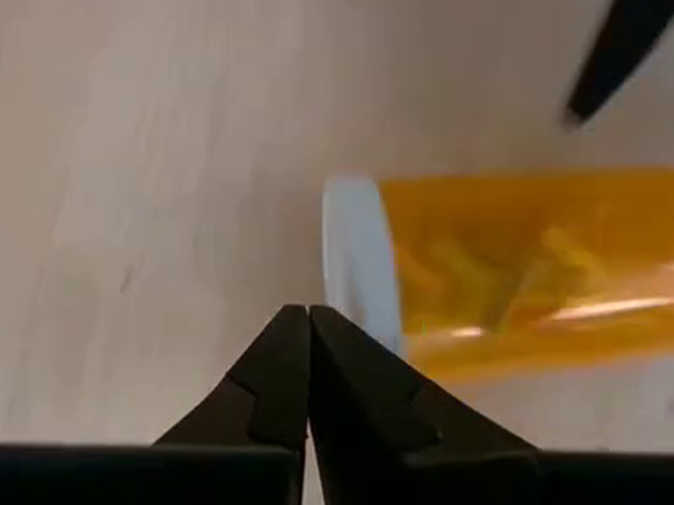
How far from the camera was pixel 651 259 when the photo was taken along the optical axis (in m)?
0.111

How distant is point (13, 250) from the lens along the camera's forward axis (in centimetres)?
13.0

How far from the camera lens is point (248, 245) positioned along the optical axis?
0.135 metres

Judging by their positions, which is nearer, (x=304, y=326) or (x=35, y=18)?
(x=304, y=326)

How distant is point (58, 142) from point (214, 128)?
0.038m

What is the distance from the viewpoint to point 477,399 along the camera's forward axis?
0.141 metres

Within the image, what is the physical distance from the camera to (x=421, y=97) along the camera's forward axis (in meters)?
0.137

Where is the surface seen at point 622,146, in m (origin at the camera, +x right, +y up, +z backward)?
(0.064, 0.024, -0.142)

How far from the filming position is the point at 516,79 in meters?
0.139

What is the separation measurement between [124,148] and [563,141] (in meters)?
0.102

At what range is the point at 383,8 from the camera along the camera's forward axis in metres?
0.136

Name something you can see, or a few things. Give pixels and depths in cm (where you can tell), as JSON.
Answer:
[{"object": "white cap", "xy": [362, 259]}, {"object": "orange medicine bottle", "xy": [538, 272], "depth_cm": 10.8}]

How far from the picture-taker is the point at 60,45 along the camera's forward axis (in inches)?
5.08

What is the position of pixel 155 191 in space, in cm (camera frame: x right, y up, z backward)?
(-4.3, 1.4, -13.3)

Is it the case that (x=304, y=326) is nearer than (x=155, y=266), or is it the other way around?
(x=304, y=326)

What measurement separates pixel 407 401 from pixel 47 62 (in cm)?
11.5

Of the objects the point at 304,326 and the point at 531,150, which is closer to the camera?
the point at 304,326

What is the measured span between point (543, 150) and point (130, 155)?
0.096 m
